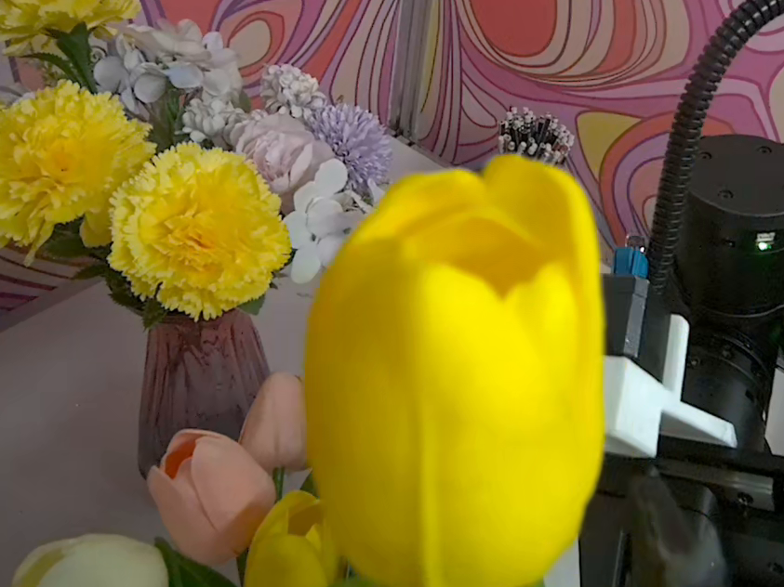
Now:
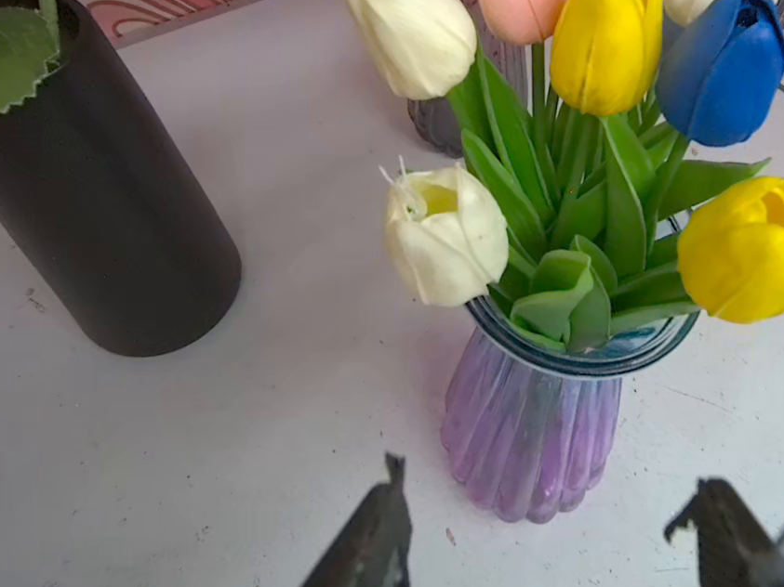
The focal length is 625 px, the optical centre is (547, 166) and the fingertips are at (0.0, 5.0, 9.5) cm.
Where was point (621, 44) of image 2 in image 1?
[302, 586]
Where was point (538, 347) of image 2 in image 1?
out of view
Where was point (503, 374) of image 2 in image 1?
out of view
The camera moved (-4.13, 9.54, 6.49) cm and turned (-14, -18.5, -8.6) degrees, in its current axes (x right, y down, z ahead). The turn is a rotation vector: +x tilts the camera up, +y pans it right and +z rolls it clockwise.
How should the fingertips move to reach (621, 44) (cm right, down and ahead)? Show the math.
Same point in image 1: (302, 586)
Lens distortion: small, but non-square pixels can throw off triangulation
Depth ≈ 17.4 cm
Right of the camera ≈ 2.1 cm
Down from the camera ≈ -3.2 cm
Offset = (right, down, depth) - fingertips = (2.1, -3.2, 17.4) - (0.0, 5.0, 9.5) = (2.1, -8.2, 7.9) cm
Is that point where the fingertips would close? no
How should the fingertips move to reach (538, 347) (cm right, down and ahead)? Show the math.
Same point in image 1: out of view, so can't triangulate
Depth ≈ 21.1 cm
Right of the camera ≈ -0.3 cm
Down from the camera ≈ 5.7 cm
Offset = (right, down, depth) - fingertips = (-0.3, 5.7, 21.1) - (0.0, 5.0, 9.5) = (-0.3, 0.7, 11.6) cm
Is that point where the fingertips would close? no
